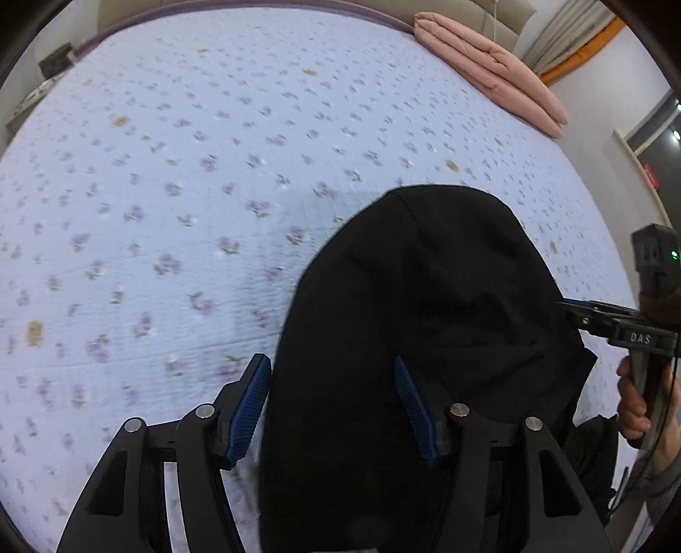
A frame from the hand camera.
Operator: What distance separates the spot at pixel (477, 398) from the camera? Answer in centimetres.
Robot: approx. 13.8 cm
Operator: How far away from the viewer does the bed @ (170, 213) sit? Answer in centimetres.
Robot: approx. 15.6 cm
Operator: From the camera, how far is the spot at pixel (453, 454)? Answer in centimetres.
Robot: approx. 6.1 cm
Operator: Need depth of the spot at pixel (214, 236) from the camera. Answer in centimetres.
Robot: approx. 16.0 cm
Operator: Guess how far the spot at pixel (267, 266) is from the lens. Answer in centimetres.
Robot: approx. 16.4 cm
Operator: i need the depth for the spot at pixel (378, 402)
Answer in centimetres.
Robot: approx. 12.3 cm
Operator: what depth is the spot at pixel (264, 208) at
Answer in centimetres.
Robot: approx. 17.8 cm
